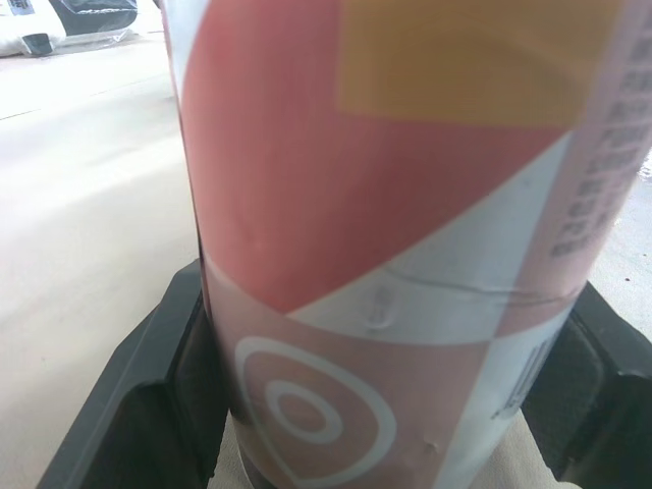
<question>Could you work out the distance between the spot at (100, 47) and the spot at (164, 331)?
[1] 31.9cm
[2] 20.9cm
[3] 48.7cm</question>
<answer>3</answer>
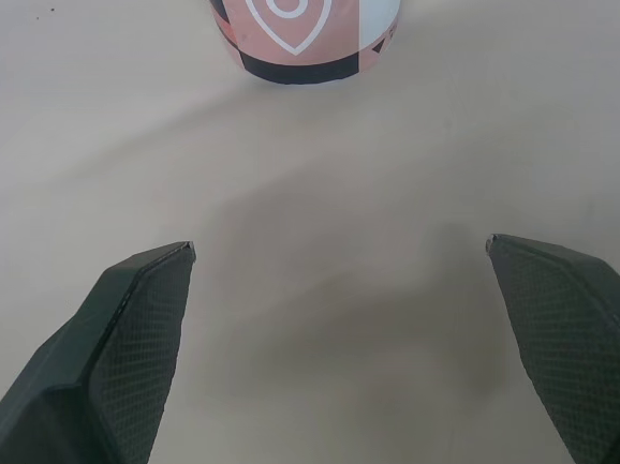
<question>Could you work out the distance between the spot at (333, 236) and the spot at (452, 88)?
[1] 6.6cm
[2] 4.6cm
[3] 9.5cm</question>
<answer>1</answer>
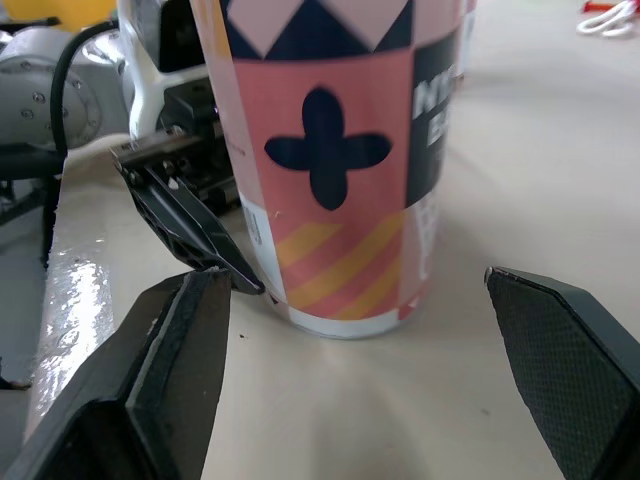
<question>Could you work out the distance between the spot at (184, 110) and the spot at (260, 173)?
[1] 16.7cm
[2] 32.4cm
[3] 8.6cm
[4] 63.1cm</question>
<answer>3</answer>
